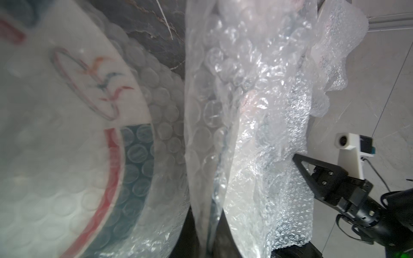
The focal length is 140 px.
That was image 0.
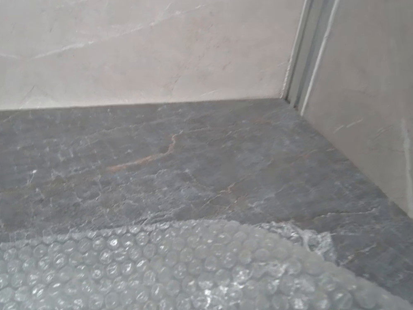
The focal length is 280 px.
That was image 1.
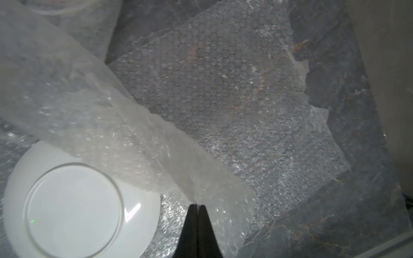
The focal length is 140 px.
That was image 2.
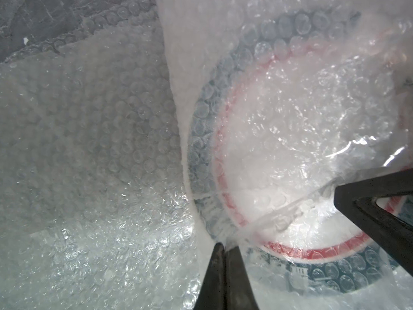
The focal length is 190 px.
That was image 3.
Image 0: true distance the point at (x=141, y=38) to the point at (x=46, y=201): 10cm
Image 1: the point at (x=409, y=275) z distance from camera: 23cm
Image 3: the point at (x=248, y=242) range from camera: 15cm
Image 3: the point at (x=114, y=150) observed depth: 17cm
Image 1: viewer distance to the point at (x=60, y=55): 44cm
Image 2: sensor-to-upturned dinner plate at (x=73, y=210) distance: 19cm
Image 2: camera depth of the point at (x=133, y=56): 20cm
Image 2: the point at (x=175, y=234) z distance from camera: 21cm
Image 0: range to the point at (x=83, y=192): 8cm
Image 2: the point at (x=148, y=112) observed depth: 20cm
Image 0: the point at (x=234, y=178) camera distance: 15cm
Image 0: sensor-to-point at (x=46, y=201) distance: 7cm
